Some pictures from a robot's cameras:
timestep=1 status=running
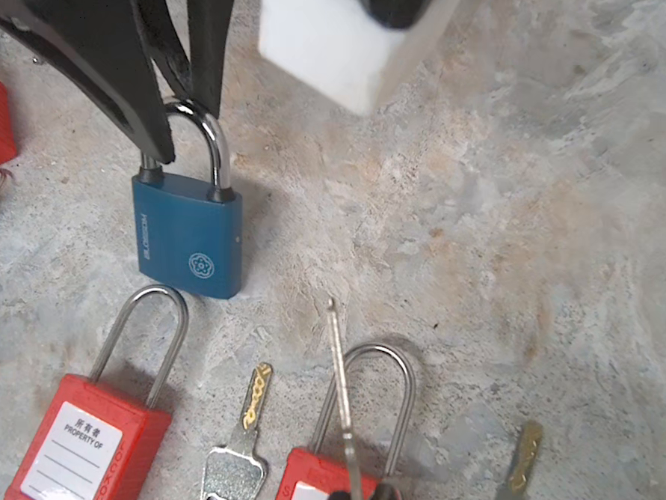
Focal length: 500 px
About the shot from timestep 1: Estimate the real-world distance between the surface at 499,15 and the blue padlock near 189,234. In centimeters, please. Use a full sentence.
The surface at 499,15 and the blue padlock near 189,234 are 16.8 centimetres apart.
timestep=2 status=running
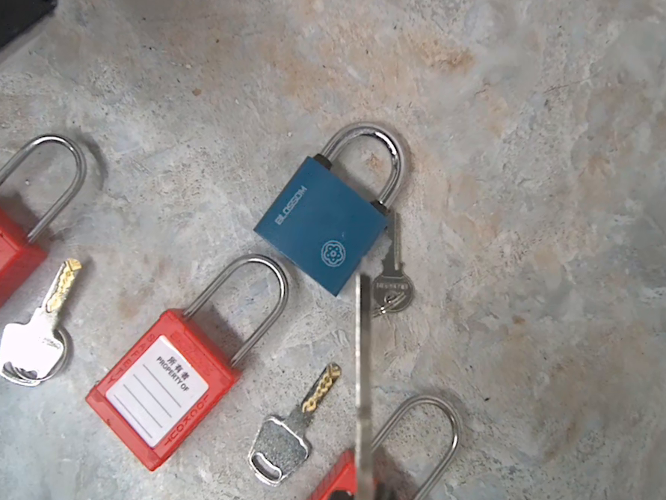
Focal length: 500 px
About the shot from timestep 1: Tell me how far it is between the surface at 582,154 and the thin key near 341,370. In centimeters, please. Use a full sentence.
The surface at 582,154 and the thin key near 341,370 are 12.8 centimetres apart.
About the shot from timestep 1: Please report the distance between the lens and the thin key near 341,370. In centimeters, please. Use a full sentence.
The thin key near 341,370 lies at roughly 18.6 centimetres from the camera.
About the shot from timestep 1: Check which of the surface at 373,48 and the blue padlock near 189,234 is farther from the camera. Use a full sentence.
When the surface at 373,48 and the blue padlock near 189,234 are compared by camera distance, the farther is the blue padlock near 189,234.
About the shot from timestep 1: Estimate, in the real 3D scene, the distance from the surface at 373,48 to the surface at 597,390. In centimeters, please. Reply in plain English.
Straight-line distance, the surface at 373,48 to the surface at 597,390: 15.2 centimetres.
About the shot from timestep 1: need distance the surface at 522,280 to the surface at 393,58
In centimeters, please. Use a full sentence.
From the surface at 522,280 to the surface at 393,58 it is 13.5 centimetres.
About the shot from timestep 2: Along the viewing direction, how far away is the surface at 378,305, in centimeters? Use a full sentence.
The range from the camera to the surface at 378,305 is 22.4 centimetres.
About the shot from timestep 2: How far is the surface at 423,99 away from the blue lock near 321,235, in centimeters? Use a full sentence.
The real-world distance between the surface at 423,99 and the blue lock near 321,235 is approximately 8.0 centimetres.
